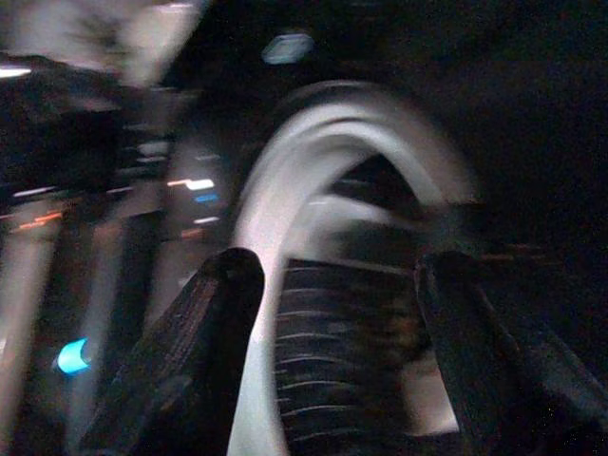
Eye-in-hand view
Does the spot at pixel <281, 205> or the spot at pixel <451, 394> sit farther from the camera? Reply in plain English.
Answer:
Of the spot at pixel <281, 205> and the spot at pixel <451, 394>, the more remote from the camera is the spot at pixel <281, 205>.
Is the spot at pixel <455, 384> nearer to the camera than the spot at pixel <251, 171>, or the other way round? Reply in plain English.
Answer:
In the comparison between the spot at pixel <251, 171> and the spot at pixel <455, 384>, the closer to the camera is the spot at pixel <455, 384>.
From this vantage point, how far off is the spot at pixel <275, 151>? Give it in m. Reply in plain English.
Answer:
Relative to the camera, the spot at pixel <275, 151> sits at a depth of 0.477 m.
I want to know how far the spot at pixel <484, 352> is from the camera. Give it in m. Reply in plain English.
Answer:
The camera is separated from the spot at pixel <484, 352> by 0.067 m.
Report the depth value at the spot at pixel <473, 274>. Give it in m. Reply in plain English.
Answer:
Seen from the camera, the spot at pixel <473, 274> lies at a depth of 0.083 m.
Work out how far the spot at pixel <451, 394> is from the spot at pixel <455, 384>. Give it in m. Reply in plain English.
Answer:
Between the spot at pixel <451, 394> and the spot at pixel <455, 384>, the distance is 0.004 m.
